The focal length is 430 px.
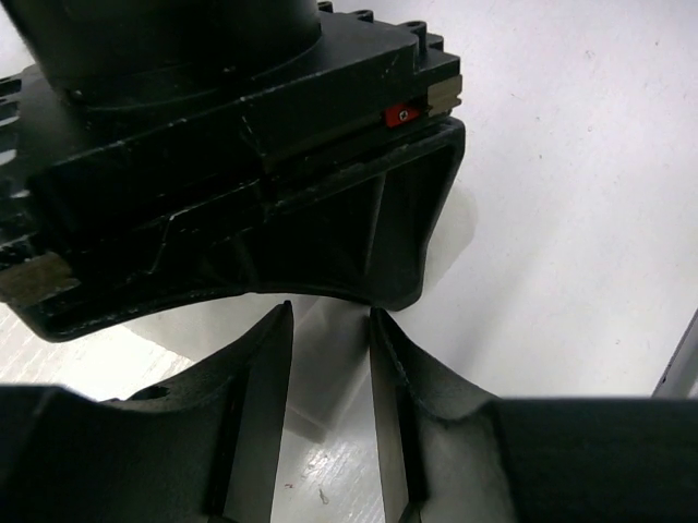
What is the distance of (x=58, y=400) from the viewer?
0.036 metres

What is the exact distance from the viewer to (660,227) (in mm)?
213

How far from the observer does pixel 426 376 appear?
0.282 ft

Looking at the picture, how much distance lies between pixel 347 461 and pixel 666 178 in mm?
210

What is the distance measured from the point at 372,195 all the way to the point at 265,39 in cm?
4.6

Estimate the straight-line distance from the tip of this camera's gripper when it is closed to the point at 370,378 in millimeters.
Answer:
46

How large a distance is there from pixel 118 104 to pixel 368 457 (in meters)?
0.158

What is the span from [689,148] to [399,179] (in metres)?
0.197

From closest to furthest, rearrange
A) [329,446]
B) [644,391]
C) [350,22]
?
[350,22], [329,446], [644,391]

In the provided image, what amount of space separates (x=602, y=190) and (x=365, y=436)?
16.3 centimetres

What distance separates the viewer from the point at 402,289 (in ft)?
0.493

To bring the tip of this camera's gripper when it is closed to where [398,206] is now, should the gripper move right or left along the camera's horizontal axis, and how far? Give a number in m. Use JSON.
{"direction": "right", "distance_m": 0.021}

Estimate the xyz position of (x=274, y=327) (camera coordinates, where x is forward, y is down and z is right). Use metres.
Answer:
(0.119, 0.018, -0.020)

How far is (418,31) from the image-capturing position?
8.3 cm

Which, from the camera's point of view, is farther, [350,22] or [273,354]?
[273,354]

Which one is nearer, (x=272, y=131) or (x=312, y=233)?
(x=272, y=131)

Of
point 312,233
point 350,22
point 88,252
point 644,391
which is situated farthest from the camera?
point 644,391

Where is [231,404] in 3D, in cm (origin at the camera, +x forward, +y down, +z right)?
(7.6, 2.5, -2.1)

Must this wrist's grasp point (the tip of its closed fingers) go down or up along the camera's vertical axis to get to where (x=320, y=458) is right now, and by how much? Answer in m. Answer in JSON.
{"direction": "down", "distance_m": 0.062}

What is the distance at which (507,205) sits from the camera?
0.652 ft

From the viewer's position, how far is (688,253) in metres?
0.215

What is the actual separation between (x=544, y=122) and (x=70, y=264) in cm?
20.9

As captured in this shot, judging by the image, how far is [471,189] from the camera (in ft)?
0.643

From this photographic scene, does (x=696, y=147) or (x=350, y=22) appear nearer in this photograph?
(x=350, y=22)

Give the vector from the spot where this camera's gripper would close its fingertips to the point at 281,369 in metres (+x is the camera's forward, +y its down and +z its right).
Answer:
(-0.022, 0.014, -0.014)

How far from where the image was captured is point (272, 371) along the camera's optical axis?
4.37 inches

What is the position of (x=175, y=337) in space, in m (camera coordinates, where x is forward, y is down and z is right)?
(0.168, 0.029, -0.068)
